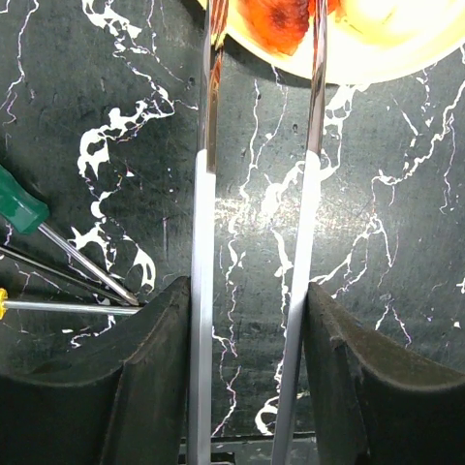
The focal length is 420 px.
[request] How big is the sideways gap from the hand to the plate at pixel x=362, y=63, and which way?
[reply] right 6.0 centimetres
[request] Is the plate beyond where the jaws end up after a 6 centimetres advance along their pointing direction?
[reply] yes
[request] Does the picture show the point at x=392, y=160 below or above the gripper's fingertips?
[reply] above
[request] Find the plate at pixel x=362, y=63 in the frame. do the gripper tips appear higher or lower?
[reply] lower
